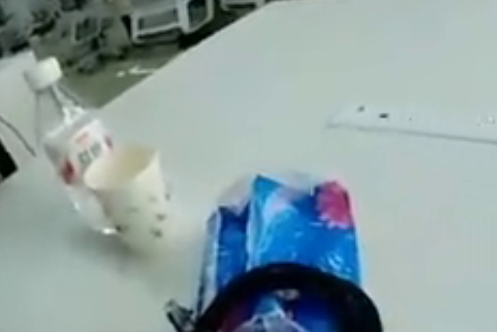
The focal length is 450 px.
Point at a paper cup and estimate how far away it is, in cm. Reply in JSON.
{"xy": [140, 178], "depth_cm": 33.8}
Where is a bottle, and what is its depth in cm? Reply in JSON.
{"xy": [71, 133], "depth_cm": 37.0}
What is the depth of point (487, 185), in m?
0.324
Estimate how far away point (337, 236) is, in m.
0.302
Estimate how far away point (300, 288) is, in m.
0.255
